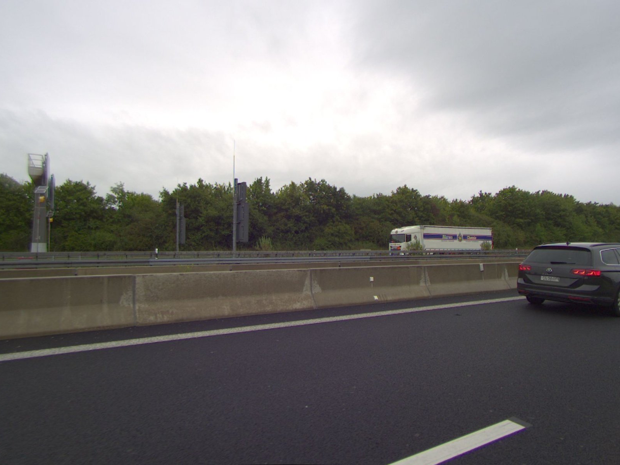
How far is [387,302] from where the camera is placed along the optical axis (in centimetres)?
846

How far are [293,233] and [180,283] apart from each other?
5507 cm

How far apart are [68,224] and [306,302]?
184 feet

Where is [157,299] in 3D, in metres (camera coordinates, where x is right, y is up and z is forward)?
(-2.58, -1.09, 6.31)

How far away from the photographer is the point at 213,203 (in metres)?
57.9

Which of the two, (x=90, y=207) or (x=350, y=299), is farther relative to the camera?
(x=90, y=207)

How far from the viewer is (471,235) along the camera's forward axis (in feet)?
167

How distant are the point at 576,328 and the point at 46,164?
34170mm

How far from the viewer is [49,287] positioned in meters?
5.57

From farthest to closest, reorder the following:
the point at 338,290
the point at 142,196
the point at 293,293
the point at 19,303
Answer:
the point at 142,196 → the point at 338,290 → the point at 293,293 → the point at 19,303

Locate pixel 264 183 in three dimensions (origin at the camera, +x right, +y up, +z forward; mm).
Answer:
(-7792, 7956, 64872)

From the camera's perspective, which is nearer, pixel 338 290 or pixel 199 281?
pixel 199 281

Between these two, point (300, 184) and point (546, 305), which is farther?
point (300, 184)

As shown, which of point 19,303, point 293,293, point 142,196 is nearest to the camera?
point 19,303

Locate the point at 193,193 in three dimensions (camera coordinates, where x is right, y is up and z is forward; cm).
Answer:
(-1758, 562, 5696)

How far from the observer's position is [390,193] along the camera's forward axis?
7611 centimetres

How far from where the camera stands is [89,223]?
175 ft

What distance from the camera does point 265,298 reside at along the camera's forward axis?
24.4 feet

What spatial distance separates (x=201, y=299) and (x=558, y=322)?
21.1ft

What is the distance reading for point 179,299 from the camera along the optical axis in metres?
6.56

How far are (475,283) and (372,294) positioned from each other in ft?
13.2

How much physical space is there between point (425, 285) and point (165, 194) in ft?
172

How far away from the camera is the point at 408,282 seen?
31.9 ft
